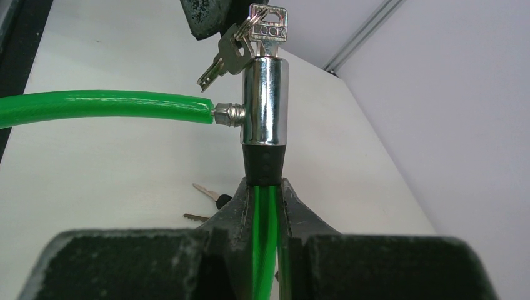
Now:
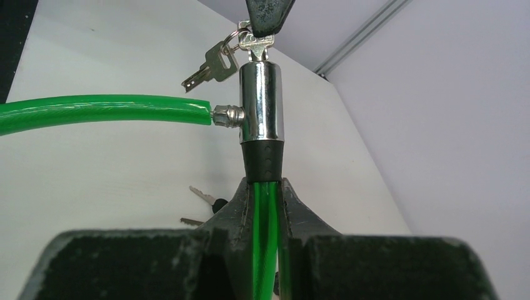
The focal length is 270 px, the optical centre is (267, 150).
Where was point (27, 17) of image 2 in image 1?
[38, 34]
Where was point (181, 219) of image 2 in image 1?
[184, 215]
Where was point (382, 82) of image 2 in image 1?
[392, 73]
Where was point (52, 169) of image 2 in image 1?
[60, 171]
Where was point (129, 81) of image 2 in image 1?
[133, 87]
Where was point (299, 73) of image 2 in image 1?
[306, 70]
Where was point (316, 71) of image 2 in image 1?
[325, 68]
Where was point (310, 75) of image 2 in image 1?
[319, 72]
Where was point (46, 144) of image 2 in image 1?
[54, 148]
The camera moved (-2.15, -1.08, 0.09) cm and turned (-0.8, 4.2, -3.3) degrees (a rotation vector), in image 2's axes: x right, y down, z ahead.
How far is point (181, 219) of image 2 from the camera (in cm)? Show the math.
Match in image 1: (184, 215)
Lens distortion: small
Corrected for the turn = (184, 215) rotated by (0.8, -4.2, 3.3) degrees = (158, 207)
Shift in x = 158 − 181 = -23 px
Pixels from centre = 158 − 267 = -109 px
Depth = (focal length × move right − pixels from centre × move ahead) / shift = (270 × (-2.15) − (-109) × 0.09) / (-23) = (-580.5 − (-9.81)) / (-23) = -570.69 / (-23) = 24.8 cm
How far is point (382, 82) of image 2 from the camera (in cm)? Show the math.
Match in image 1: (392, 73)
Lens distortion: small
Corrected for the turn = (392, 73) rotated by (0.8, -4.2, 3.3) degrees = (373, 78)
Shift in x = 373 − 382 = -9 px, too small to triangulate
Depth ≈ 73.7 cm
